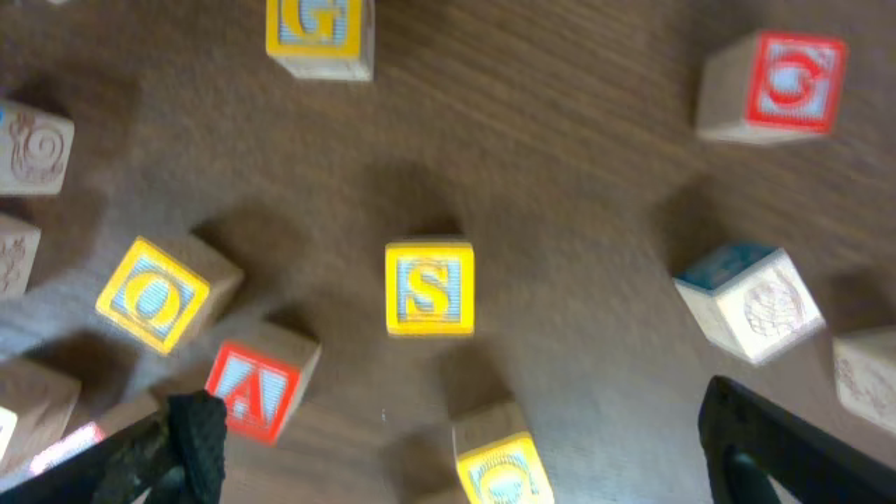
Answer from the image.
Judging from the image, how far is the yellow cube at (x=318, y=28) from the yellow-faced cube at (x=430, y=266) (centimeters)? About 8.6 centimetres.
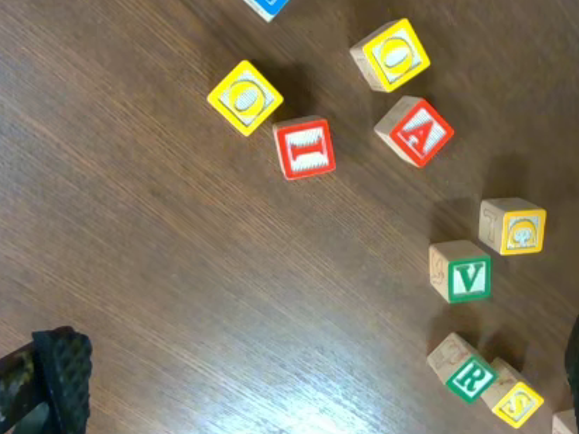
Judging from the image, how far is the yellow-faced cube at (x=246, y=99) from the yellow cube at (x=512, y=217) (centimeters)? About 18.3 centimetres.
